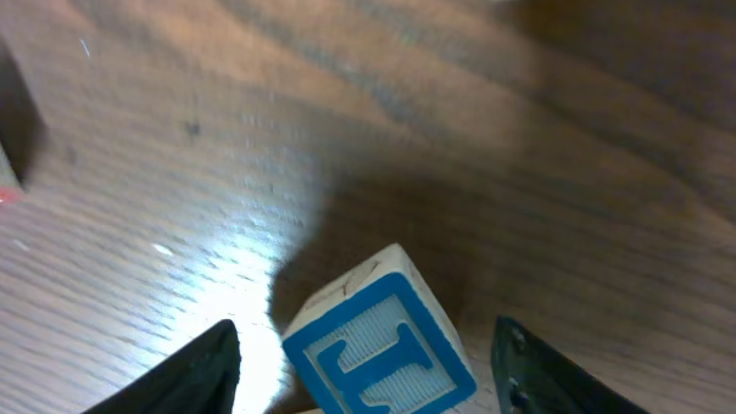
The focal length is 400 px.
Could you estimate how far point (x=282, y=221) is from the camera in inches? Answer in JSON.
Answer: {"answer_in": 4.3}
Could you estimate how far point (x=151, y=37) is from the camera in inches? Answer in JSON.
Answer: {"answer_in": 4.2}
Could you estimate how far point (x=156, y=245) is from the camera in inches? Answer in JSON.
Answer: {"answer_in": 4.4}
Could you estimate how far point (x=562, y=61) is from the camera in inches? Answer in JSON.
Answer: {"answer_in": 4.0}
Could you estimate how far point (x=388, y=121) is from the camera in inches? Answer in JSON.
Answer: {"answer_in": 4.1}
